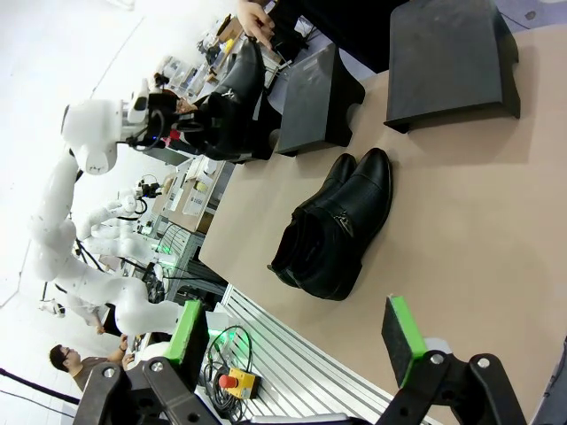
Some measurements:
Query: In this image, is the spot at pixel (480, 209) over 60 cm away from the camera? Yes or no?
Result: no
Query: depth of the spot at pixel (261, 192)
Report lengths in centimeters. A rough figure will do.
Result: 96 cm
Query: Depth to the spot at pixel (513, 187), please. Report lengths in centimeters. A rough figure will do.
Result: 33 cm
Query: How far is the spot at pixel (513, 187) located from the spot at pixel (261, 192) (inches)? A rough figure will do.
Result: 29 in
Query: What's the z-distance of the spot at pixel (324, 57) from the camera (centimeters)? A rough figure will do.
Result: 69 cm
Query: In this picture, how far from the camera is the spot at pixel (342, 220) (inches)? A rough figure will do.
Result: 19 in
